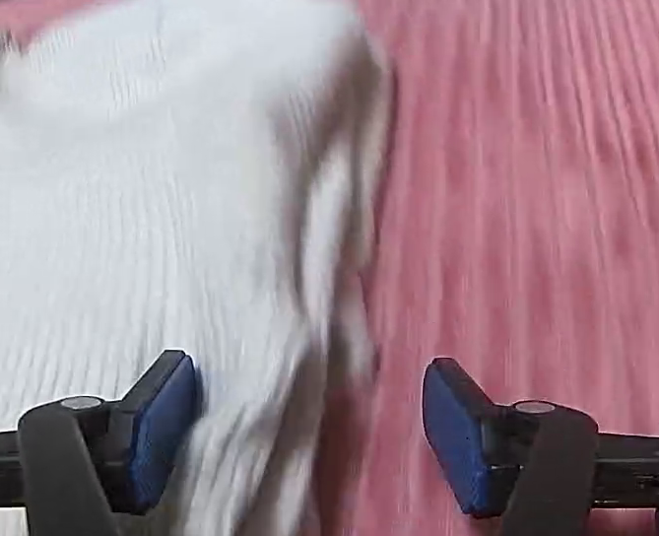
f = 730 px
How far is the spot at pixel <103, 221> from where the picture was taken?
about 189 millimeters
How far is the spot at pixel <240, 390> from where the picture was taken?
about 131 millimeters
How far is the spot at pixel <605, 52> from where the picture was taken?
about 268 millimeters
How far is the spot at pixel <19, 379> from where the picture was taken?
about 157 millimeters
